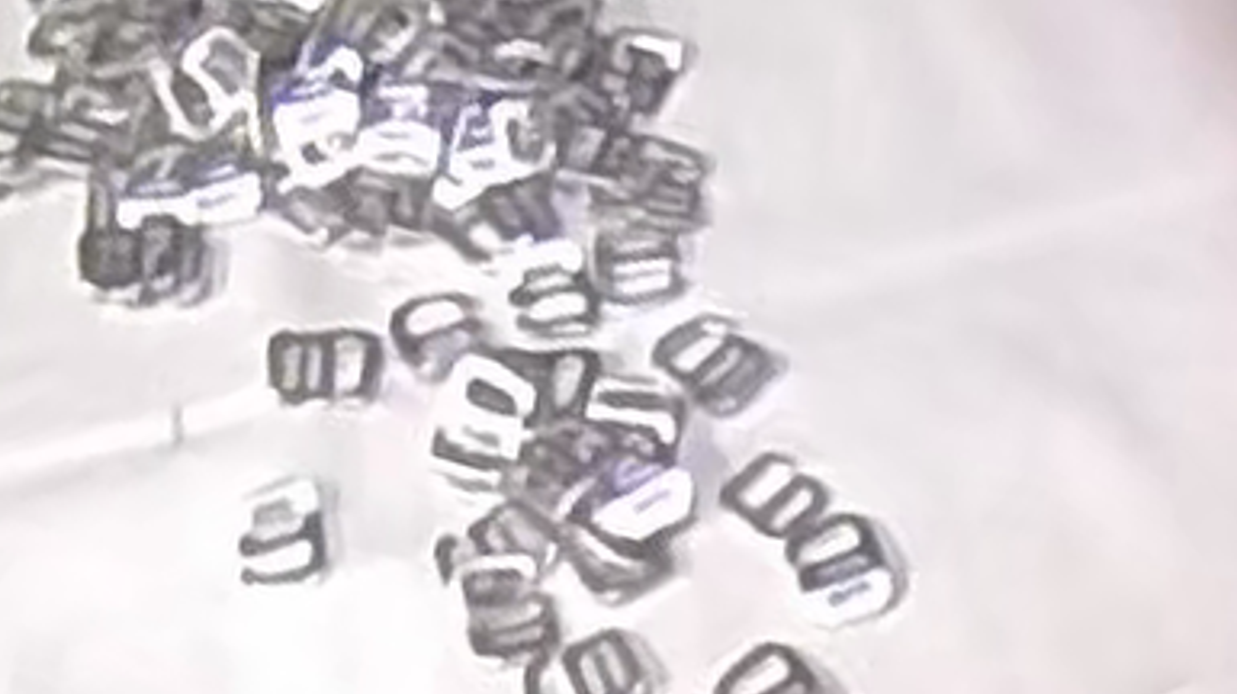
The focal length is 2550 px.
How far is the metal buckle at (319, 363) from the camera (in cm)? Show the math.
Opposite edges: (266, 371), (387, 364)
Real span ≈ 2.6 cm
Span in pixels = √((387 - 266)² + (371 - 364)²) = 121 px
Distance from the camera = focal length × real span / span in pixels = 2550 × 2.6 / 121 = 54.8 cm
